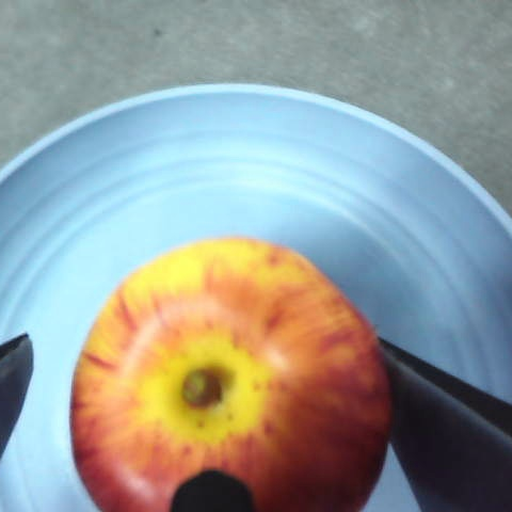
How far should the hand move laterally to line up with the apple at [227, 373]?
0.5 centimetres right
